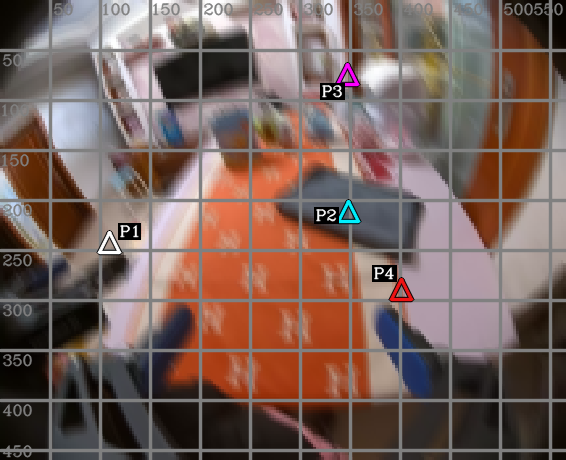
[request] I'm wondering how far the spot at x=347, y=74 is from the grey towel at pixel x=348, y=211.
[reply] 156.6 cm
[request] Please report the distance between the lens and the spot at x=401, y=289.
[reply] 32.8 cm
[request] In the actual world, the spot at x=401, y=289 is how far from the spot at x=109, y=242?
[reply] 260.4 cm
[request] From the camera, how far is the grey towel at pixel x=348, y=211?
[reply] 44.8 cm
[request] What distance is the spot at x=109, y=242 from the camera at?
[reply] 182.5 cm
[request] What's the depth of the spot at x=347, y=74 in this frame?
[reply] 128.1 cm
